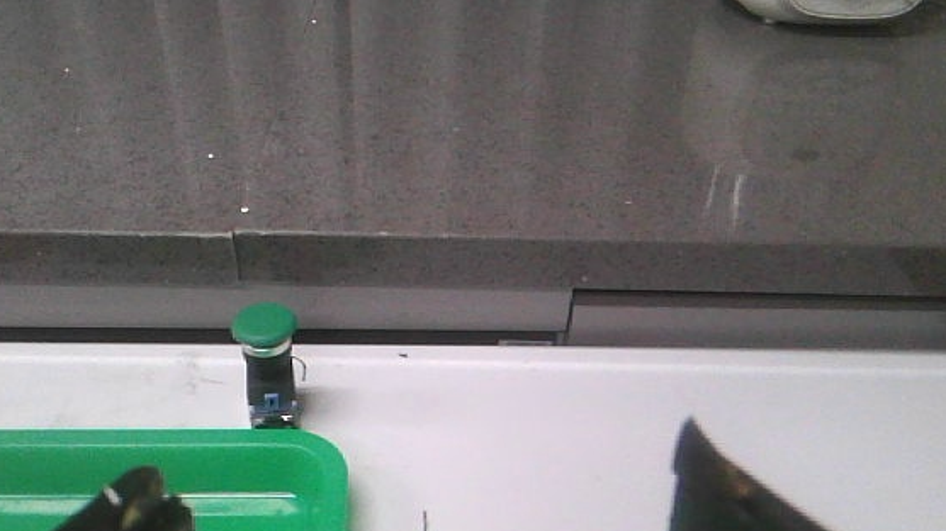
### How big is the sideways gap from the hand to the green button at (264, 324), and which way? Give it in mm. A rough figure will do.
Left 90 mm

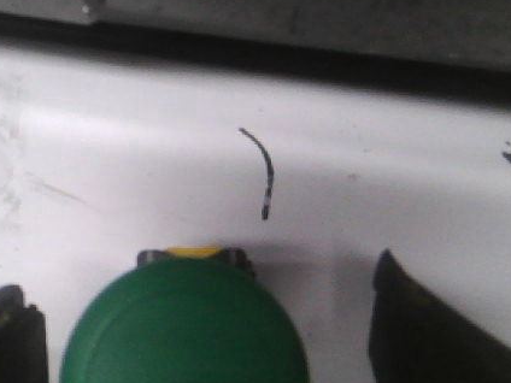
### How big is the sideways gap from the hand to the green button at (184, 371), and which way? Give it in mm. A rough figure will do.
Left 4 mm

